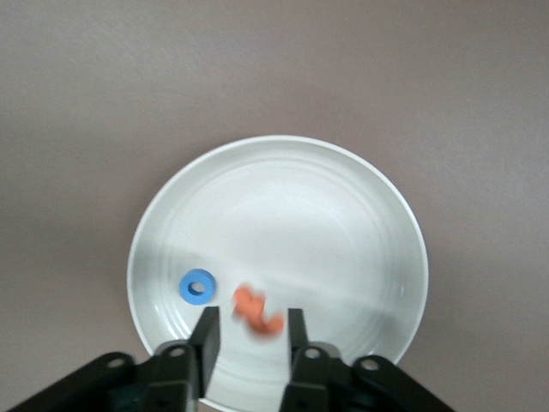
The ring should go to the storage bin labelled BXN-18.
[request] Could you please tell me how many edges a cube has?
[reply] A cube has 12 edges.
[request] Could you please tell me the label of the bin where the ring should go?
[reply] The ring should go to the bin labelled BXN-18.
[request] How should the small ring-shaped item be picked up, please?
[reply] Grip it gently by its outer edges with the two fingers on opposite sides.
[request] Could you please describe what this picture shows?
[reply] A black two-fingered gripper is over a round white plate that holds a small blue ring and a blurry orange object, on a plain greyish-brown surface.
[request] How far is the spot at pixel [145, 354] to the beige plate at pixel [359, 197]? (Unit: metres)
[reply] 0.199 m
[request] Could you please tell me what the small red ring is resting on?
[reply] The ring is blue; it's on a plate.
